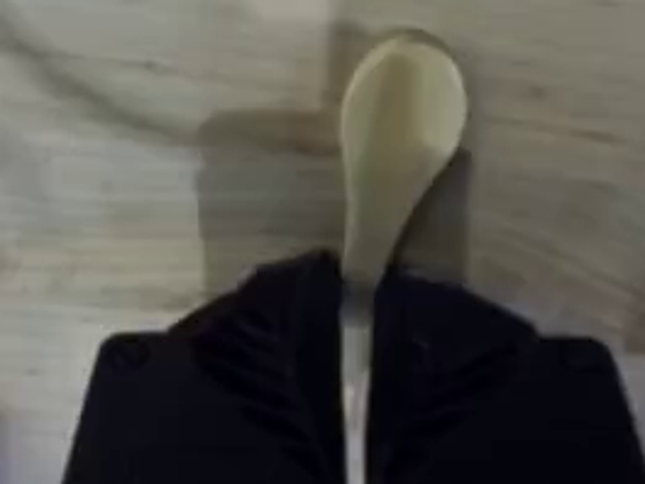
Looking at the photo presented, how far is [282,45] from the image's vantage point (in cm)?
17.7

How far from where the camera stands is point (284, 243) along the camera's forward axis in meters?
0.202

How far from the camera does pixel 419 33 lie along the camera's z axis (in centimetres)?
17.4

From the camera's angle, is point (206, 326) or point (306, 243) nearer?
point (206, 326)

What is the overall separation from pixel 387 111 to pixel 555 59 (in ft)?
0.122

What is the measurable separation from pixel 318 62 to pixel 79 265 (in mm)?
75

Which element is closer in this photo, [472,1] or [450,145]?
[472,1]

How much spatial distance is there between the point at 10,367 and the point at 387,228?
10.3 cm

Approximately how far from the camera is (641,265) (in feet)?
0.659

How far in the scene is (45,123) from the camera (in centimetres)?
18.8

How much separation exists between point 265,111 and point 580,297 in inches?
3.33

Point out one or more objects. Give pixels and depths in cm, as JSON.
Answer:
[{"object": "pale wooden spoon", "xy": [389, 162], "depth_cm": 19.0}]

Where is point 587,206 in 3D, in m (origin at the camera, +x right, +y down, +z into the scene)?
(0.058, -0.008, 0.193)

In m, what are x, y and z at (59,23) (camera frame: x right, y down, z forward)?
(-0.052, -0.043, 0.176)

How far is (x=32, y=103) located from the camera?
186 mm

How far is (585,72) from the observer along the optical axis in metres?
0.177

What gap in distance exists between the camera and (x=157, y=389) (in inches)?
6.35
